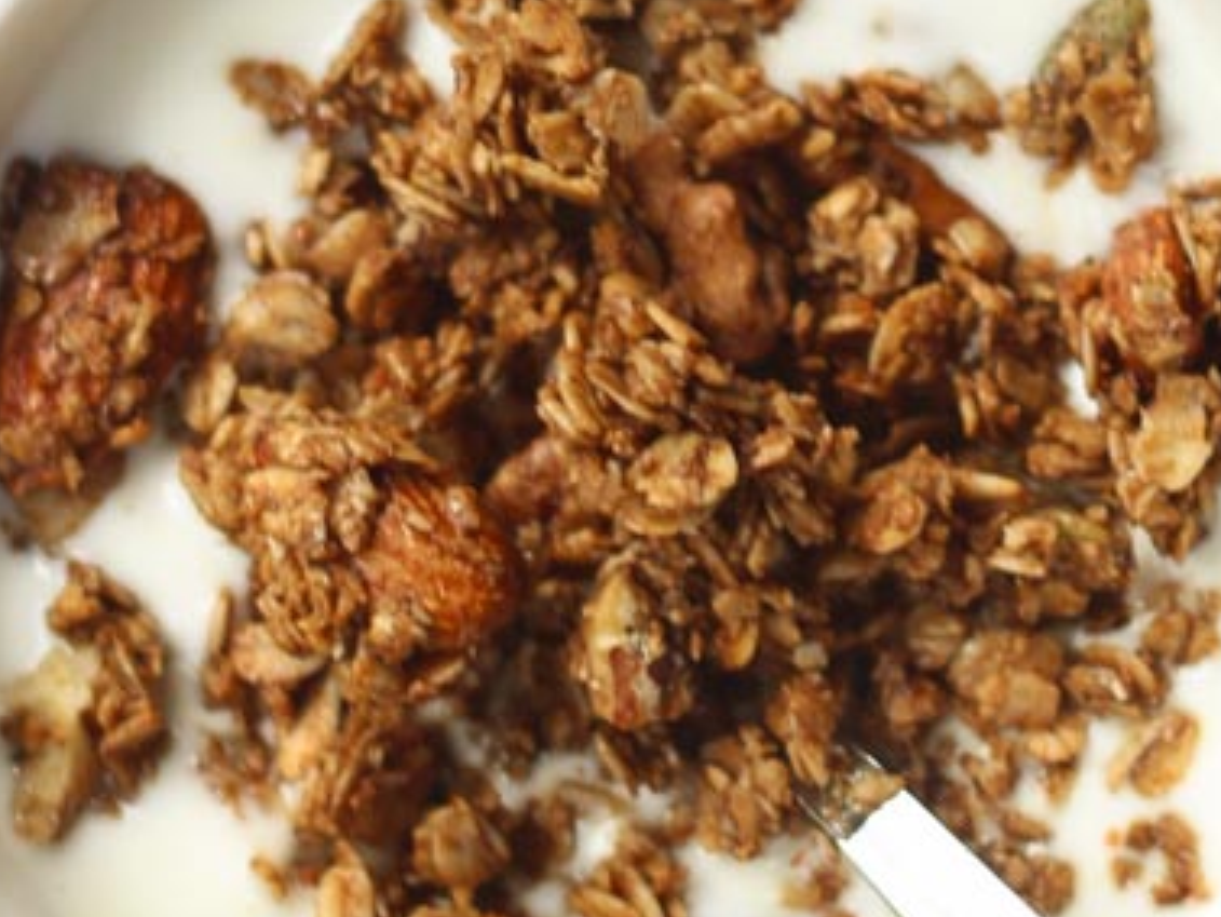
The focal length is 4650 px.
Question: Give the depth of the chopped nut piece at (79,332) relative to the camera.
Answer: I'd estimate 34.8cm.

